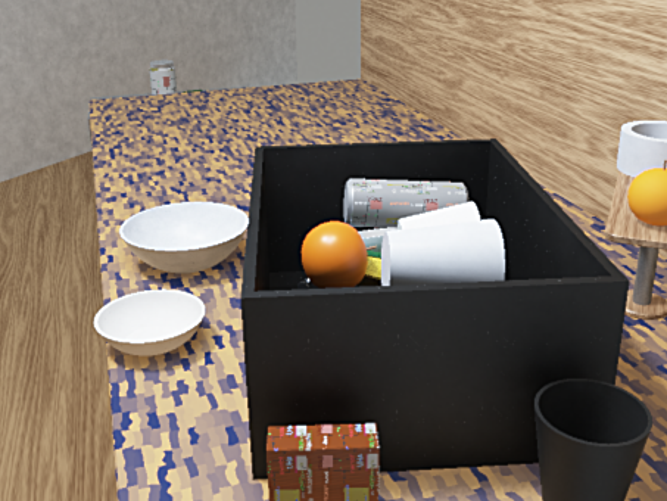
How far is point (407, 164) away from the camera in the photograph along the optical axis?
3.161ft

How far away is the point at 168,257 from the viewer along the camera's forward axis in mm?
965

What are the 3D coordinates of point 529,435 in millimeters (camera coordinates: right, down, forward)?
(164, 154, 658)

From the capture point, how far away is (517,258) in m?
0.867

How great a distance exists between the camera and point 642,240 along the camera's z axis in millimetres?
752

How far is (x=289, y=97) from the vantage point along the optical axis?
1.928 meters

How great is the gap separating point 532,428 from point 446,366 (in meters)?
0.098

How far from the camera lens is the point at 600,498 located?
0.581 meters

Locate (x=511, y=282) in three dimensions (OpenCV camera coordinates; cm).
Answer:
(13.8, 2.4, 60.5)

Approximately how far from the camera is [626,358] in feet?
2.681

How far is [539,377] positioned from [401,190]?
0.289m

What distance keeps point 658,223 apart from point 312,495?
0.431m

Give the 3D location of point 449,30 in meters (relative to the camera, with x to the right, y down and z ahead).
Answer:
(0.236, -0.447, 1.565)

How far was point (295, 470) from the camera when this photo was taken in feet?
1.922

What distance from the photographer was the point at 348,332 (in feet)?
1.988
